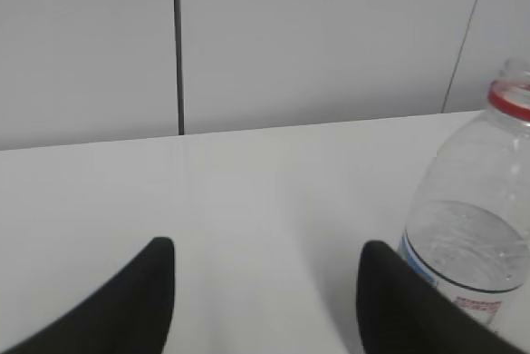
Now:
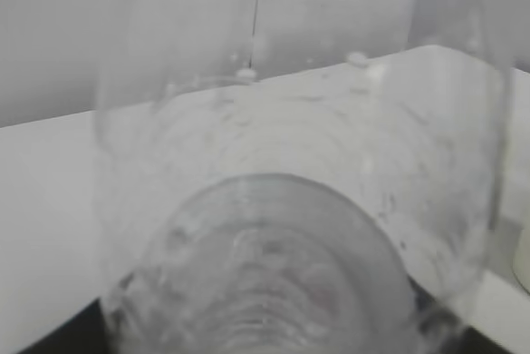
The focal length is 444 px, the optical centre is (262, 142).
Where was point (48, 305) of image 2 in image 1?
[309, 236]
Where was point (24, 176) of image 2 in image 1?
[290, 163]
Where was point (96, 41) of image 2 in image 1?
[335, 77]
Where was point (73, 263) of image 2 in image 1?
[320, 218]
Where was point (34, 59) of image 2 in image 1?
[297, 88]
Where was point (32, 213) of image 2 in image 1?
[296, 186]
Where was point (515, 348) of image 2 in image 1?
out of view
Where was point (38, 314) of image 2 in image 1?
[305, 239]
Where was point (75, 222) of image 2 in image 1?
[319, 196]
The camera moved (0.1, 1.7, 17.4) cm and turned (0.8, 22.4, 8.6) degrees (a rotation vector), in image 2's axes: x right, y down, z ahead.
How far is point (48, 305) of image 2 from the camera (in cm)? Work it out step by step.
Same point in image 1: (309, 236)
Lens distortion: small
With the camera's turn undone = (309, 236) rotated by (-0.8, -22.4, -8.6) degrees = (147, 251)
Parallax in x = 147 - 48 = 99 px
Pixels from centre = 147 - 262 = -115 px
Depth = (focal length × move right - pixels from centre × move ahead) / parallax = (444 × 0.1 - (-115) × 17.4) / 99 = (44.4 - (-2001)) / 99 = 2045.4 / 99 = 20.7 cm
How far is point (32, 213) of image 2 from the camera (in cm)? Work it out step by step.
Same point in image 1: (296, 186)
Lens distortion: small
With the camera's turn undone = (296, 186) rotated by (-0.8, -22.4, -8.6) degrees = (125, 202)
Parallax in x = 125 - 32 = 93 px
Pixels from centre = 125 - 262 = -137 px
Depth = (focal length × move right - pixels from centre × move ahead) / parallax = (444 × 0.1 - (-137) × 17.4) / 93 = (44.4 - (-2383.8)) / 93 = 2428.2 / 93 = 26.1 cm
